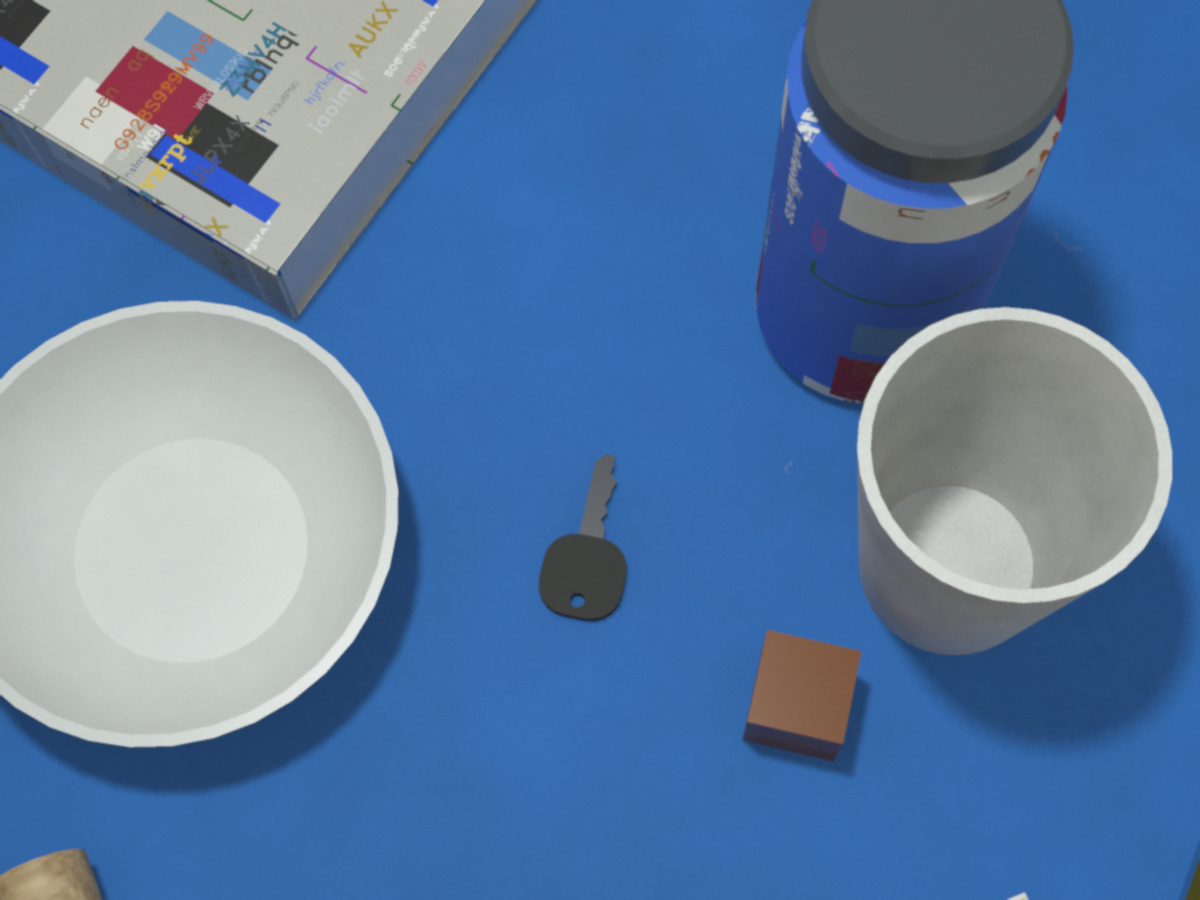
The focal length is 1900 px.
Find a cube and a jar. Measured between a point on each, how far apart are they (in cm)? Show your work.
Cube: pixel (802, 696), depth ≈ 48.0 cm
Jar: pixel (902, 173), depth ≈ 40.7 cm
Offset in the image plane ≈ 12.2 cm
Depth offset = 48.0 - 40.7 = 7.3 cm
Total distance = sqrt(offset in the image plane^2 + depth offset^2) = sqrt(12.2^2 + 7.3^2) = 14.2 cm
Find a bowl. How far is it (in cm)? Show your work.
Location: (183, 522)
Opposite edges: (199, 301), (199, 740)
Size in the image = 740 - 301 = 439 px
Real size ≈ 11.9 cm
Depth = focal length * real size / size in the image = 1900 * 11.9 / 439 = 51.5 cm
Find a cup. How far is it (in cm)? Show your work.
Location: (1002, 476)
Opposite edges: (859, 547), (1144, 379)
Size in the image = sqrt((1144 - 859)^2 + (547 - 379)^2) = 331 px
Real size ≈ 8.0 cm
Depth = focal length * real size / size in the image = 1900 * 8.0 / 331 = 45.9 cm
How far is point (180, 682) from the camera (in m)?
0.501
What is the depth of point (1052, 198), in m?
0.553
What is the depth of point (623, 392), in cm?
53.5
